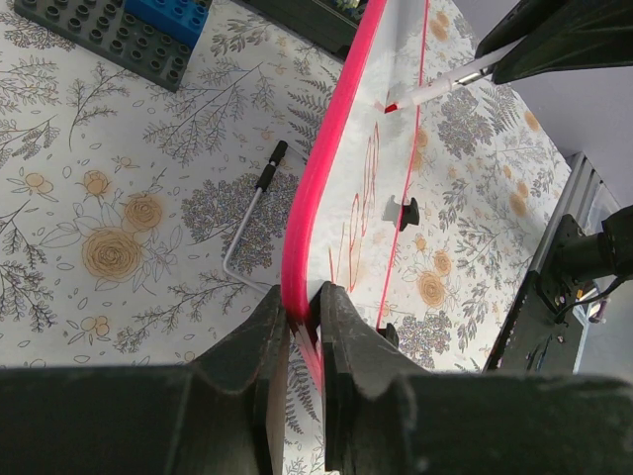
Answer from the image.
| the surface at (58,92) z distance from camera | 12.6 in |
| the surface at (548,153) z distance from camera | 29.7 in |
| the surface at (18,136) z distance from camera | 11.6 in |
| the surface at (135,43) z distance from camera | 14.2 in |
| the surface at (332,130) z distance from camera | 5.6 in |
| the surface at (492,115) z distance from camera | 26.9 in |
